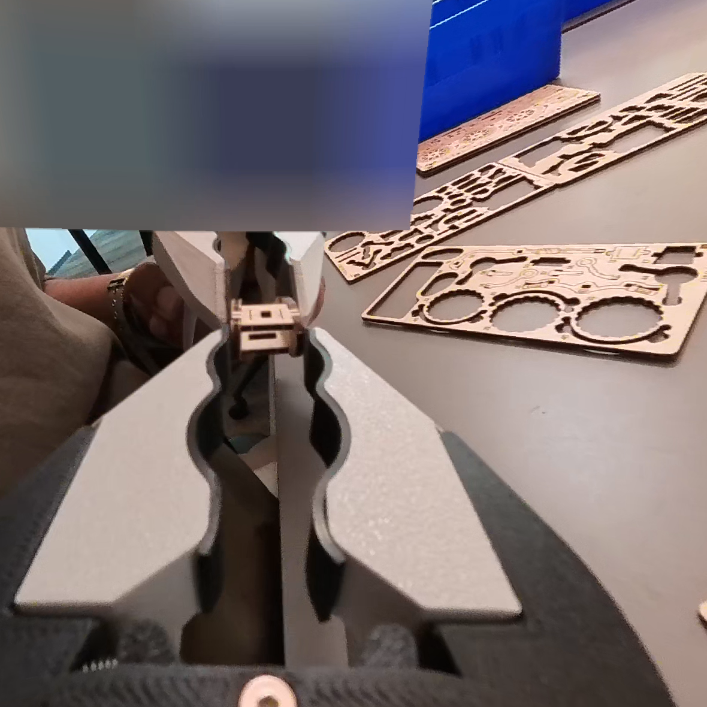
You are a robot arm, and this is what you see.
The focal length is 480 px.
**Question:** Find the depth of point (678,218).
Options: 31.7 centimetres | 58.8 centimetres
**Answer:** 31.7 centimetres

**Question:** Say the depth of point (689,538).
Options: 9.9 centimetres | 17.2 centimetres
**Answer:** 17.2 centimetres

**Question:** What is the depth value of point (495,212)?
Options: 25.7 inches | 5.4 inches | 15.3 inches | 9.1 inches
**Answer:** 15.3 inches

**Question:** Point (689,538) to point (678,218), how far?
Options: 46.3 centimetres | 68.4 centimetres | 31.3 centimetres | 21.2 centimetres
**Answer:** 21.2 centimetres

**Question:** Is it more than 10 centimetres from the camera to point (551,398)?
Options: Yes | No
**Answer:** Yes

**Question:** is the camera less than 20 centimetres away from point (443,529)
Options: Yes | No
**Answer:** Yes

